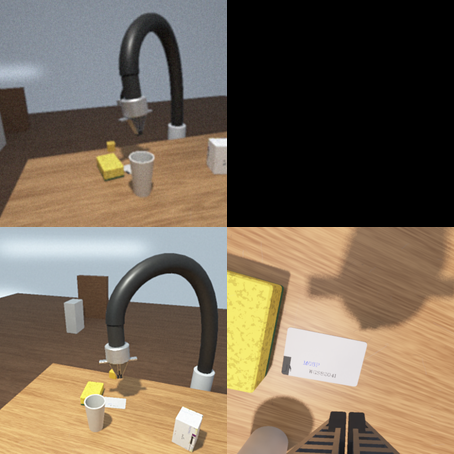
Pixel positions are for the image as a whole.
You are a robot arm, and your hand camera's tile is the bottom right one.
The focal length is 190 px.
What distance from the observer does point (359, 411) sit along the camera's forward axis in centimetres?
23.2

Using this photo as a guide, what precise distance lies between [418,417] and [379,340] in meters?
0.113

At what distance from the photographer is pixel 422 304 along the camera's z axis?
201 millimetres

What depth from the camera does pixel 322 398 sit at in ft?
0.741

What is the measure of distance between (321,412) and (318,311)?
120 millimetres

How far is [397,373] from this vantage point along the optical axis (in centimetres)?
22.0

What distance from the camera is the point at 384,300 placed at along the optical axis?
19.9 cm

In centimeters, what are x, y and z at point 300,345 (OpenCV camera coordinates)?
(-4.3, 0.5, 20.8)

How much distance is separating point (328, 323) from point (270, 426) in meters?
0.142

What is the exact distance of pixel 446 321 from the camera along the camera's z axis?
0.677ft

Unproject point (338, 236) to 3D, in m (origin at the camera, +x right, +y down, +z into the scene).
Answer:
(-0.002, -0.099, 0.183)

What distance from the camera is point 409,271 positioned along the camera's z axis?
193mm

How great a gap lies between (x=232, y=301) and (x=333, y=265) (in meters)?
0.096

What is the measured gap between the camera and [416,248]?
18.7 centimetres

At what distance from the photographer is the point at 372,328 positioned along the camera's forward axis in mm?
207

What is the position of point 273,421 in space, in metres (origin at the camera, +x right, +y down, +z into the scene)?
(-0.078, 0.095, 0.232)
